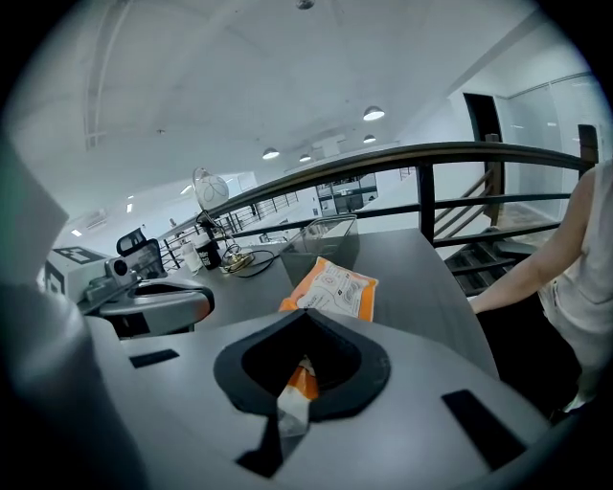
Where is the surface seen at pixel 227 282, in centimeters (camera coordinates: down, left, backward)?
(12.8, 24.2, -40.1)

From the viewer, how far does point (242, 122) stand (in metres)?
2.744

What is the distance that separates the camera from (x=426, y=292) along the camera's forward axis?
19.1cm

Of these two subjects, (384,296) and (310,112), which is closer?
(384,296)

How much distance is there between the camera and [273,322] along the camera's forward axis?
3.38 inches

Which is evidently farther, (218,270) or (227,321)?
(218,270)

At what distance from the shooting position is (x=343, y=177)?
0.487m

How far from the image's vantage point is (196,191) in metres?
0.392

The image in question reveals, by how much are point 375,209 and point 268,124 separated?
417.5 centimetres

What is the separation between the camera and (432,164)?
1.161 feet

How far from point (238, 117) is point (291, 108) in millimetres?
1271

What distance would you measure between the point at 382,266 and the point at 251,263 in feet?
1.336

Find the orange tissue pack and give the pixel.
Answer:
(333, 287)

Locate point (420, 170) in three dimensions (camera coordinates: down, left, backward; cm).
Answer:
(-24.1, -38.9, -39.2)

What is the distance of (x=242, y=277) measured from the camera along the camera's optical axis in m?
0.405

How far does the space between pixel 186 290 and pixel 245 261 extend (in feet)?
1.364

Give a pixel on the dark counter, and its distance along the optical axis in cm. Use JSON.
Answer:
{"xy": [421, 287], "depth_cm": 20.3}

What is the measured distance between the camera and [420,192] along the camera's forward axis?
42.8 cm

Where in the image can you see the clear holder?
(326, 238)

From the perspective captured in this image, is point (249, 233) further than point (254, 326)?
Yes
